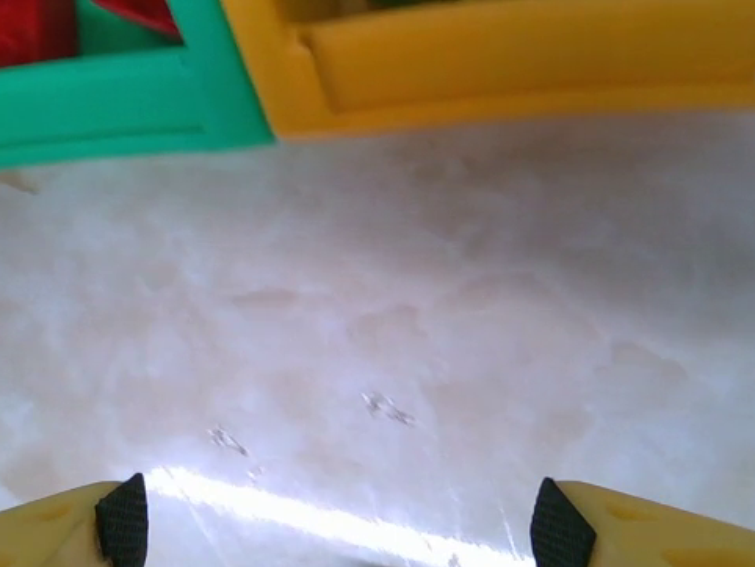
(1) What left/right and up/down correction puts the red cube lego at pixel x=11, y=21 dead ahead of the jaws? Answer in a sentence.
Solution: In the wrist camera view, aligning the jaws with the red cube lego at pixel x=11, y=21 takes a move of 9.5 cm to the left and 6.3 cm up.
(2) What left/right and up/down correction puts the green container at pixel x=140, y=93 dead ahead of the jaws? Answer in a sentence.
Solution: In the wrist camera view, aligning the jaws with the green container at pixel x=140, y=93 takes a move of 4.7 cm to the left and 4.8 cm up.
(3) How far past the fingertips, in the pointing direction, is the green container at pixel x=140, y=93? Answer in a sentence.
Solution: The remaining forward travel before the fingers are even with the green container at pixel x=140, y=93 is 8.5 cm.
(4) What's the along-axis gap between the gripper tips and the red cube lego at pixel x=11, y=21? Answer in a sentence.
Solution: The along-axis distance from the fingertips to the red cube lego at pixel x=11, y=21 works out to 12.6 cm.
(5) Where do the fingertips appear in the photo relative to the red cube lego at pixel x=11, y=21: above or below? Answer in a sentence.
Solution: In the photo, the fingertips are below the red cube lego at pixel x=11, y=21.
